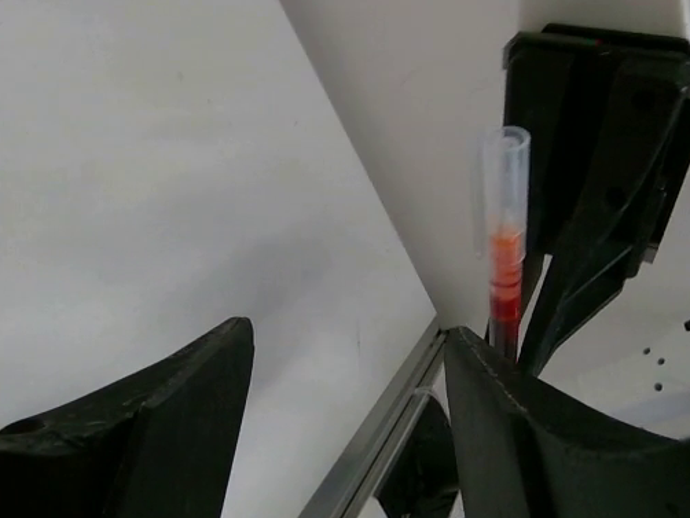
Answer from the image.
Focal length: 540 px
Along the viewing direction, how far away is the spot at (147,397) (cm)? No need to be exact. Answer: 9
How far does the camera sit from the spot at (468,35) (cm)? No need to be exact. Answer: 74
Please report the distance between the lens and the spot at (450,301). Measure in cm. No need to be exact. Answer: 87
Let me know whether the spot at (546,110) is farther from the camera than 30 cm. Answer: no
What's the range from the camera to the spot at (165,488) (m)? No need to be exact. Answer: 0.09
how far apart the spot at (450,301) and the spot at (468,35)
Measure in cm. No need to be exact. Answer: 40
